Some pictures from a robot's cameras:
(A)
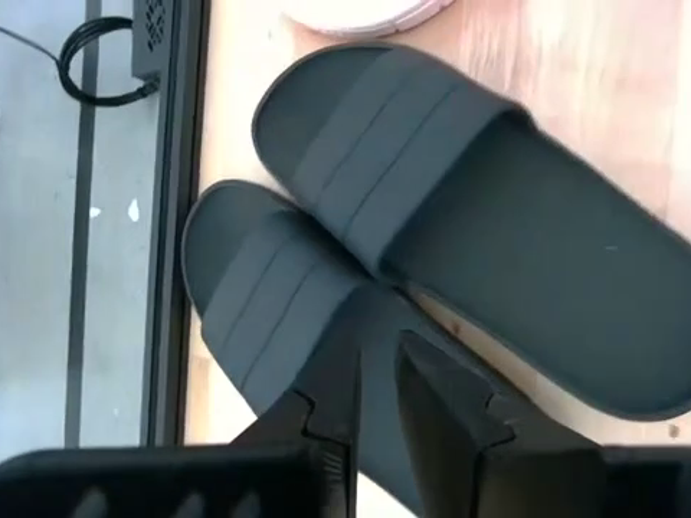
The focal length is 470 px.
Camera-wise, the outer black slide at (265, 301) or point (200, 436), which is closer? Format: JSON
{"value": "outer black slide at (265, 301)"}
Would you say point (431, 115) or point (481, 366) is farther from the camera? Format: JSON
{"value": "point (481, 366)"}
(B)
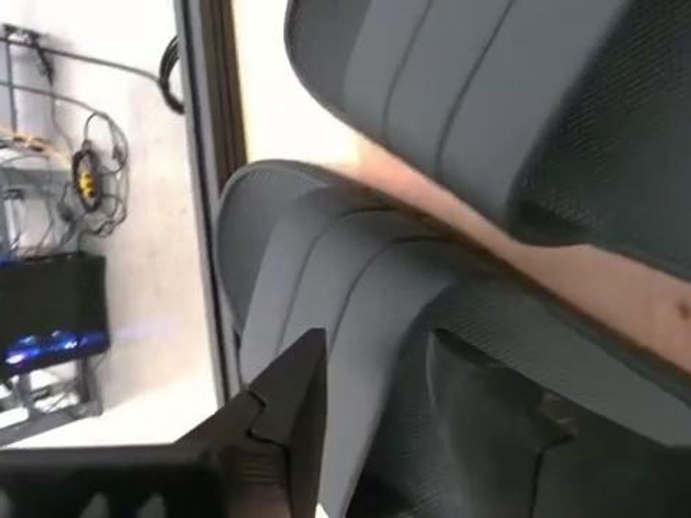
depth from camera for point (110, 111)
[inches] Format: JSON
{"value_in": 73.0}
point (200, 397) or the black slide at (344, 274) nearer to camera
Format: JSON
{"value": "black slide at (344, 274)"}
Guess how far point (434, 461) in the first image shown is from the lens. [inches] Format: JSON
{"value_in": 3.0}
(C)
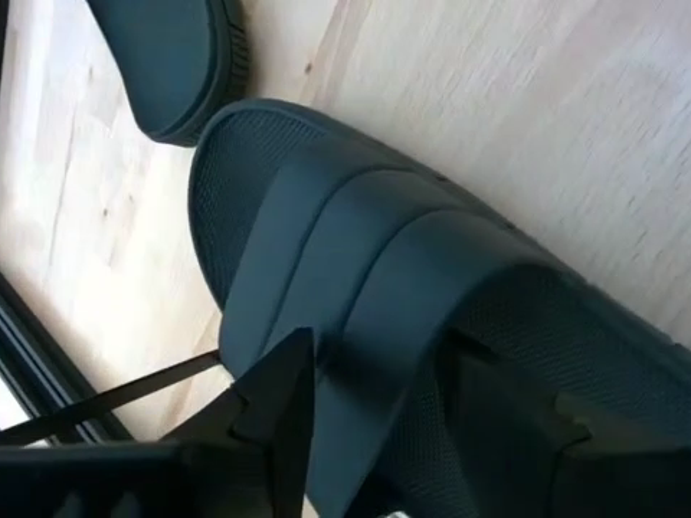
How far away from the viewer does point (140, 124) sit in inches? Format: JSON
{"value_in": 9.7}
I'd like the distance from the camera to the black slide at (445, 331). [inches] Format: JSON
{"value_in": 4.0}
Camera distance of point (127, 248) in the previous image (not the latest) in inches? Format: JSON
{"value_in": 74.8}
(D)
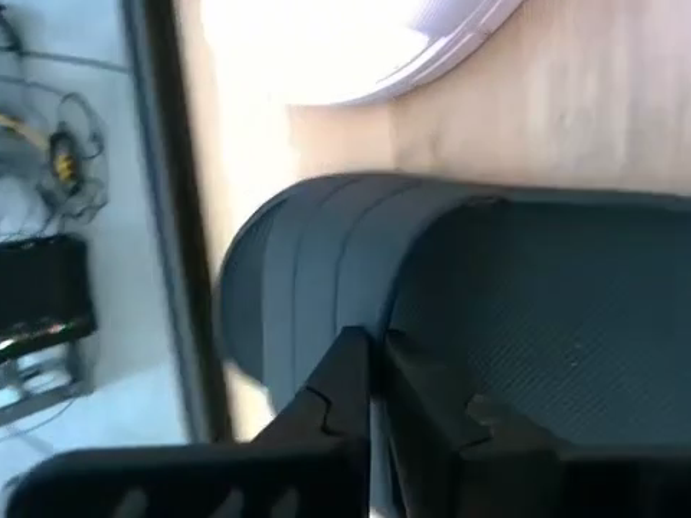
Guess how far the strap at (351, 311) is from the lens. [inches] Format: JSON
{"value_in": 4.5}
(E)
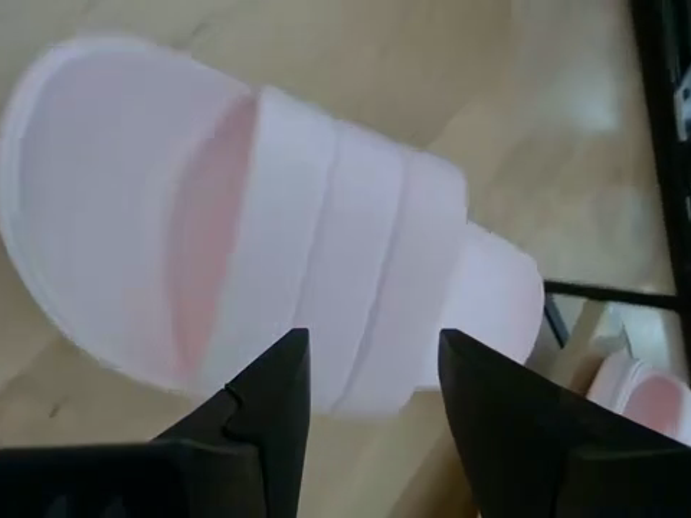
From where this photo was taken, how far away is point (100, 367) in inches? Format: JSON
{"value_in": 5.8}
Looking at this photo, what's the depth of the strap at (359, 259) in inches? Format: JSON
{"value_in": 5.4}
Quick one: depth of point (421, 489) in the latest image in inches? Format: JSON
{"value_in": 10.3}
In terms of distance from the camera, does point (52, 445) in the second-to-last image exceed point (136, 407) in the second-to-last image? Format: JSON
{"value": true}
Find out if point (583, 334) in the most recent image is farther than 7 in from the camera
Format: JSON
{"value": true}
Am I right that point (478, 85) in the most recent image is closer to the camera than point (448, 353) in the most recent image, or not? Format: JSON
{"value": false}
